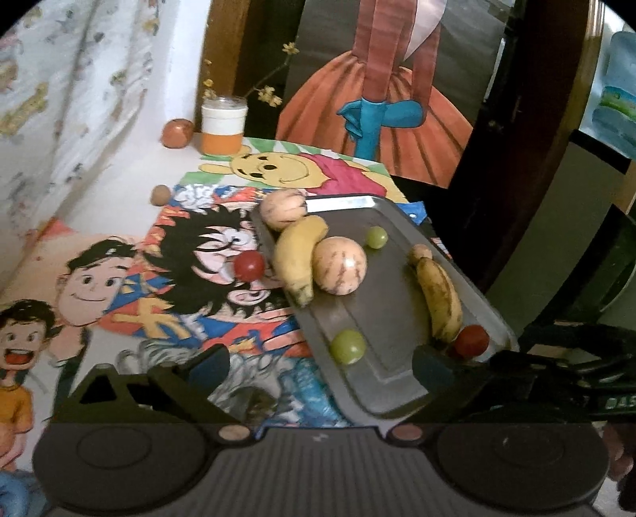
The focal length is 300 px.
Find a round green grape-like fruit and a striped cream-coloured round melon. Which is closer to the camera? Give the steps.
Round green grape-like fruit: pixel (348, 346), depth ≈ 21.2 cm
Striped cream-coloured round melon: pixel (339, 265), depth ≈ 25.1 cm
Comparison: 21.2 < 25.1
Closer: round green grape-like fruit
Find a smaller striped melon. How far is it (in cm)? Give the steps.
Location: (283, 208)
Edge pixels: (262, 220), (305, 192)
Span in the image = √((305 - 262)² + (220 - 192)²) = 51 px
Real span ≈ 5.6 cm
Distance from the camera = focal length · real span / span in the image = 300 · 5.6 / 51 = 32.9 cm
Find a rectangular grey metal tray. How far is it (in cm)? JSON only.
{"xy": [402, 382], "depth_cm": 21.5}
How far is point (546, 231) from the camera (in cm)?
63.5
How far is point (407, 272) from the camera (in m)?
0.321
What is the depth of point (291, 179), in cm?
46.4
